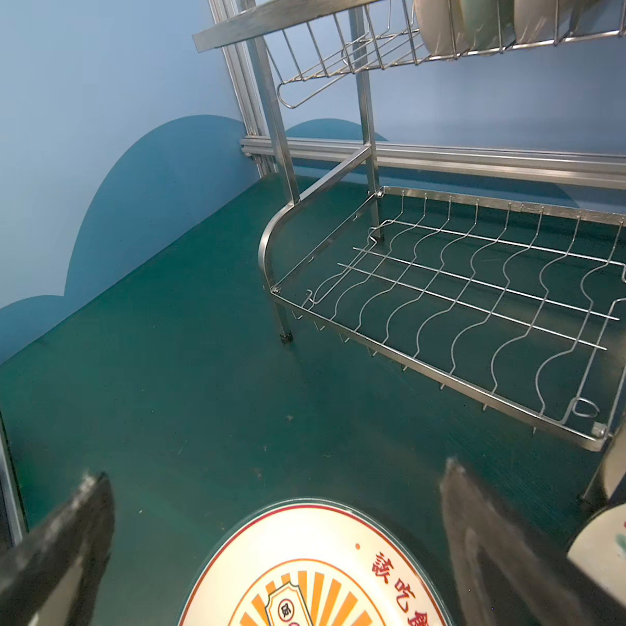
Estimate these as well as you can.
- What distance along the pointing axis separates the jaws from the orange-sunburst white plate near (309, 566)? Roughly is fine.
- about 4 in
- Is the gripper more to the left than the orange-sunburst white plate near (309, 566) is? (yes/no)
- yes
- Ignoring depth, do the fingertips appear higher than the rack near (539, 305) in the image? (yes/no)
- no
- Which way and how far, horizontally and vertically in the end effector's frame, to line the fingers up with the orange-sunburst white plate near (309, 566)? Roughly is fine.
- right by 1 in and down by 9 in
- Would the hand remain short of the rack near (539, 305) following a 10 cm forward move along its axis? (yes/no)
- yes
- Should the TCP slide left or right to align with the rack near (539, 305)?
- right
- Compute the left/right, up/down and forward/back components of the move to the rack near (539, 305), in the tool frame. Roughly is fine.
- right by 12 in, down by 4 in and forward by 11 in
